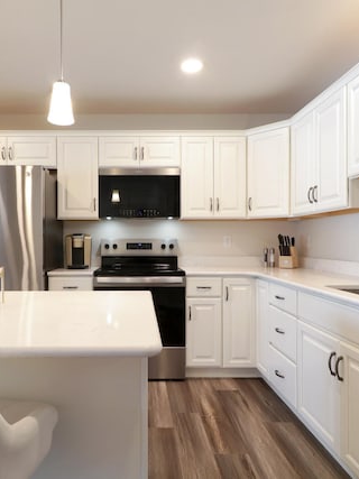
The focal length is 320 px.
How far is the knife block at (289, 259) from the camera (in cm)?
301.0
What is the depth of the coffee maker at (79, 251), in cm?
302.7
